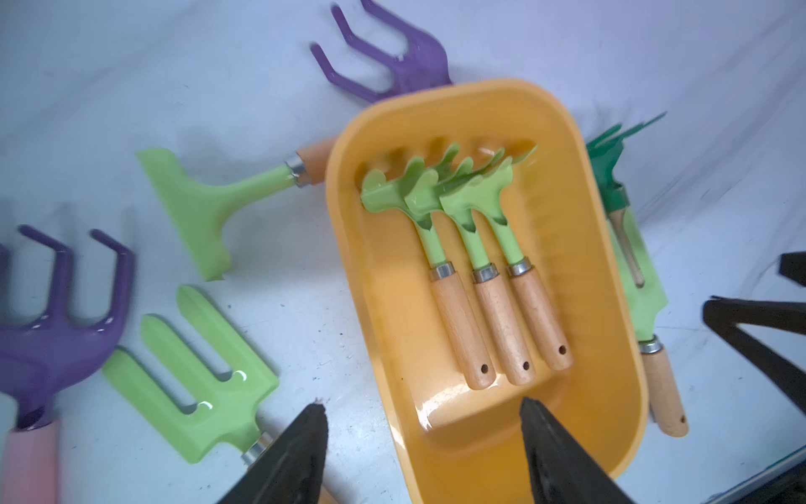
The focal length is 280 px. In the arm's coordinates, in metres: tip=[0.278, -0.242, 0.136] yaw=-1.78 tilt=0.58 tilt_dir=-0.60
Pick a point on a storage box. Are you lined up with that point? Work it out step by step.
Storage box: at (392, 305)
Spot straight below the gripper: (386, 359)
Offset right in the image ≈ 0.013 m
Offset up in the image ≈ 0.021 m
Image right, in the arm's axes = (cos(yaw), sin(yaw)) = (cos(-1.78), sin(-1.78)) = (-0.208, -0.978)
Image up, in the arm's axes = (-sin(yaw), cos(yaw)) = (0.978, -0.208)
Move = offset right × image right + offset up × image up = 0.013 × (-0.208, -0.978) + 0.021 × (0.978, -0.208) = (0.018, -0.017) m
Goal = tip + move = (0.278, -0.242) + (0.018, -0.017) = (0.296, -0.259) m
Length of the move = √(0.018² + (-0.017)²) = 0.025 m
Lined up (within 0.02 m)? 0.025 ≥ 0.02, so no
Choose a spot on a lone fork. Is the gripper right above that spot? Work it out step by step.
Lone fork: at (197, 371)
Spot straight below the gripper: (386, 359)
Offset right in the image ≈ -0.115 m
Offset up in the image ≈ -0.016 m
Image right, in the arm's axes = (cos(yaw), sin(yaw)) = (cos(-1.78), sin(-1.78)) = (-0.208, -0.978)
Image up, in the arm's axes = (-sin(yaw), cos(yaw)) = (0.978, -0.208)
Move = offset right × image right + offset up × image up = -0.115 × (-0.208, -0.978) + (-0.016) × (0.978, -0.208) = (0.008, 0.116) m
Goal = tip + move = (0.278, -0.242) + (0.008, 0.116) = (0.286, -0.126) m
Length of the move = √(0.008² + 0.116²) = 0.116 m
Lined up (within 0.02 m)? 0.116 ≥ 0.02, so no
